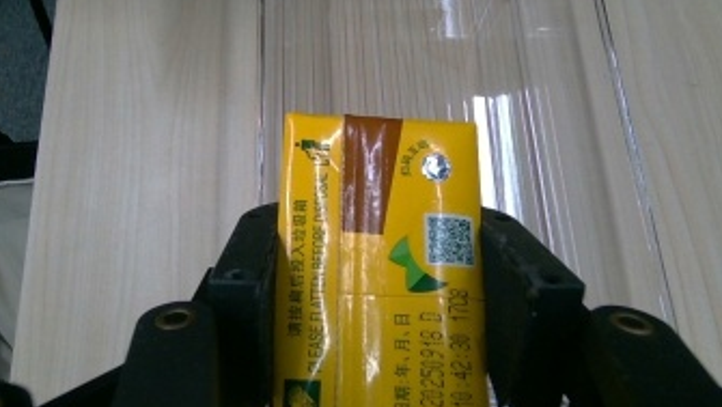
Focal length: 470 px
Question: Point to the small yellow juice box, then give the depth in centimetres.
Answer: [378, 291], 7.2 cm

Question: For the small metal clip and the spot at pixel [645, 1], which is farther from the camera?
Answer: I can't tell, because I don't see any small metal clip.

